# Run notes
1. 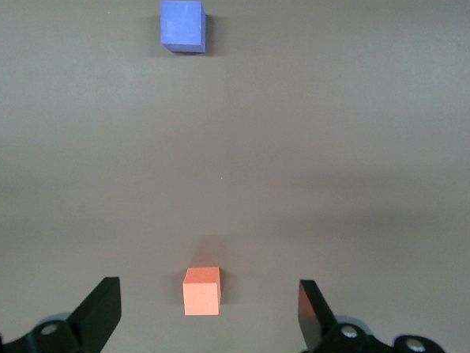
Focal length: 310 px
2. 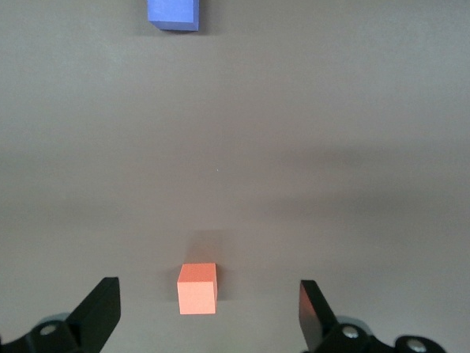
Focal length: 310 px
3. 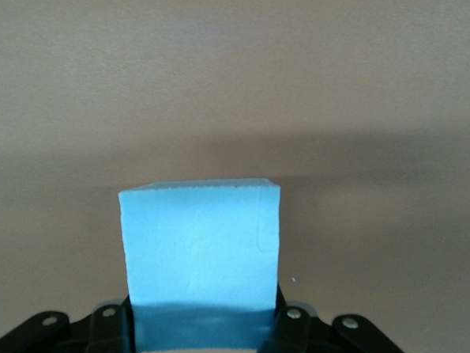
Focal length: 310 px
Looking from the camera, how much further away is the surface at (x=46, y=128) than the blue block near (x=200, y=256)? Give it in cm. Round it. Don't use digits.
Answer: six centimetres
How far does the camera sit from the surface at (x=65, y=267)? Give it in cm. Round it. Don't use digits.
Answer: nineteen centimetres
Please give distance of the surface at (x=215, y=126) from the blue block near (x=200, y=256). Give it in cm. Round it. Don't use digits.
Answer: eight centimetres
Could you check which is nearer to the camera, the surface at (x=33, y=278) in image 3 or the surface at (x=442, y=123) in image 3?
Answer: the surface at (x=442, y=123) in image 3
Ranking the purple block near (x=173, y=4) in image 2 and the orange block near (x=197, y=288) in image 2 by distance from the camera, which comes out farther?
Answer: the orange block
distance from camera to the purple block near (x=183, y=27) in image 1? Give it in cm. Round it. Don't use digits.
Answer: forty-five centimetres
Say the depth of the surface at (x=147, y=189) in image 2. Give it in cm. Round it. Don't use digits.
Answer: fifty-two centimetres
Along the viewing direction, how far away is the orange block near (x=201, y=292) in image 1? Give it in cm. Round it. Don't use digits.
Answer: fifty-four centimetres
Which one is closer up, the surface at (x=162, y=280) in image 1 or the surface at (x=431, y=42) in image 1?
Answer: the surface at (x=431, y=42) in image 1
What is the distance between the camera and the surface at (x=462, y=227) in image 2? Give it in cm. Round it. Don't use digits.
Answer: fifty-five centimetres
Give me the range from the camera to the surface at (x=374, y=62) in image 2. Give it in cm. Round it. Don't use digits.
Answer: forty-seven centimetres
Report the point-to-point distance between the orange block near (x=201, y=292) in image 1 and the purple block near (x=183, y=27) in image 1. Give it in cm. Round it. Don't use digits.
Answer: forty-four centimetres
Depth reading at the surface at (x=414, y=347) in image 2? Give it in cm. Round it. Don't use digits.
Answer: nine centimetres
